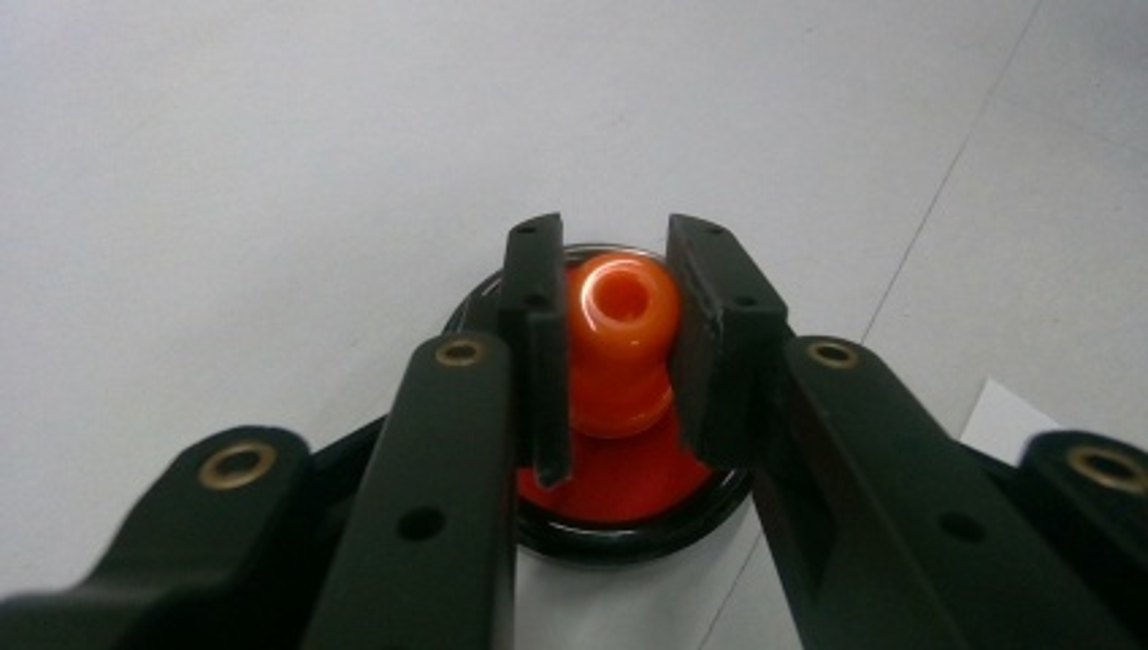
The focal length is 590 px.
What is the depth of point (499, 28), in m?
0.19
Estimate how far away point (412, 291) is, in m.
0.14
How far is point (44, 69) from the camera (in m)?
0.17
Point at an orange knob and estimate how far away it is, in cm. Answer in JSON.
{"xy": [624, 291], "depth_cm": 9.9}
